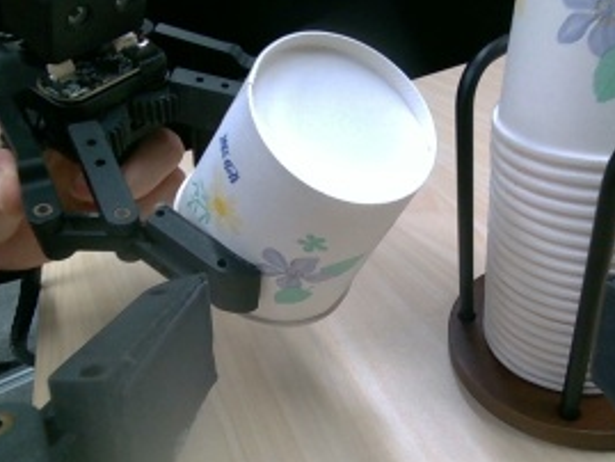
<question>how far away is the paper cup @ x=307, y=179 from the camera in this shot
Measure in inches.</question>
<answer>4.8 inches</answer>
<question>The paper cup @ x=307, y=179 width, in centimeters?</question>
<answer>5.4 centimeters</answer>
